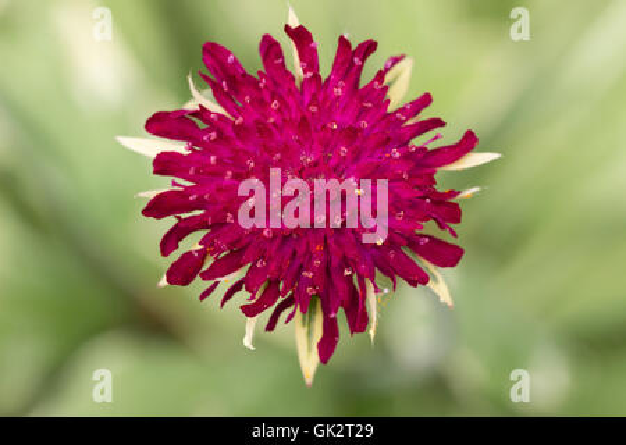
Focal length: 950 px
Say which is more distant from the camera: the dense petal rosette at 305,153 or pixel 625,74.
pixel 625,74
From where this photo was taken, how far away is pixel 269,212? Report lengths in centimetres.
7.9 centimetres
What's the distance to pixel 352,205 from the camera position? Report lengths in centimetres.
8.0 centimetres
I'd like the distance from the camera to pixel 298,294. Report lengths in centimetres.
8.2 centimetres
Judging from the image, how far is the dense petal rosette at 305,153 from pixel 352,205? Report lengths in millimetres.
6 millimetres
